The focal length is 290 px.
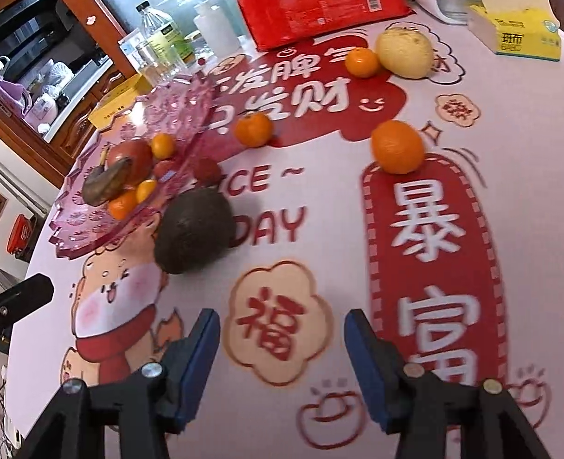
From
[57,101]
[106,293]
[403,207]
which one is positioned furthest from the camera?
[57,101]

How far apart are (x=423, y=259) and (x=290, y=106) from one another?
0.23 m

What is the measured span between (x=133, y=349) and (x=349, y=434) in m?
0.20

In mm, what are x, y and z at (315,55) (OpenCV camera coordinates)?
(50, -262, 369)

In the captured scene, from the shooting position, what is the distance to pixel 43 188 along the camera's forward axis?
1078 millimetres

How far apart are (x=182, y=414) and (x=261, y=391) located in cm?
12.5

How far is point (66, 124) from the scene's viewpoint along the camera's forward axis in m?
1.10

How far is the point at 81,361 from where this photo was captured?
9.47 inches

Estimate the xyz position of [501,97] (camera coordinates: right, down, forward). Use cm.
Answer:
(24.3, -14.9, 21.9)

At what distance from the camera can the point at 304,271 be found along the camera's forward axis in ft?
0.68

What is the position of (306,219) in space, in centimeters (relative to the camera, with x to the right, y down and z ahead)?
(2.0, -0.8, 22.8)

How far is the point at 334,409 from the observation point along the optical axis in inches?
5.92

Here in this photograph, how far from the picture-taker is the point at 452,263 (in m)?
0.17

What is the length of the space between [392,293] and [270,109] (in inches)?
10.17

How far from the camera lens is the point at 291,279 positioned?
20.7 cm

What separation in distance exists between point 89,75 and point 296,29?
1.61 metres

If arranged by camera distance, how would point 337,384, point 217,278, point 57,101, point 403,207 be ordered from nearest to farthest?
point 337,384
point 403,207
point 217,278
point 57,101

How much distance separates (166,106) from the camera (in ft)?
1.16

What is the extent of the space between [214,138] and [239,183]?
101mm

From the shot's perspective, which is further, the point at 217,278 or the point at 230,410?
the point at 217,278

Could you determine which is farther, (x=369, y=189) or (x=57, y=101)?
(x=57, y=101)

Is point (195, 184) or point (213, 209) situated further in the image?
point (195, 184)

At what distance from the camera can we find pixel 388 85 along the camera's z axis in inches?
11.07
